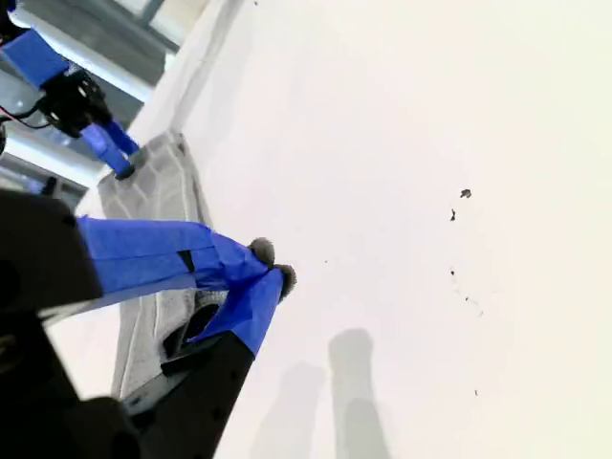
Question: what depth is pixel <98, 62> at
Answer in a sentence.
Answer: In this image, the depth of pixel <98, 62> is roughly 2.409 m.

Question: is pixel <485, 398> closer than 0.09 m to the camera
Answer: Nope.

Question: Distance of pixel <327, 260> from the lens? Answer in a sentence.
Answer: Seen from the camera, pixel <327, 260> lies at a depth of 0.195 m.

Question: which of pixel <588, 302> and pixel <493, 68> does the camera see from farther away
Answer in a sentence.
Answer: Comparing pixel <493, 68> and pixel <588, 302>, the more distant object is pixel <493, 68>.

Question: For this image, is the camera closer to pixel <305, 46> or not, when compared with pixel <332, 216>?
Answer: Nope.

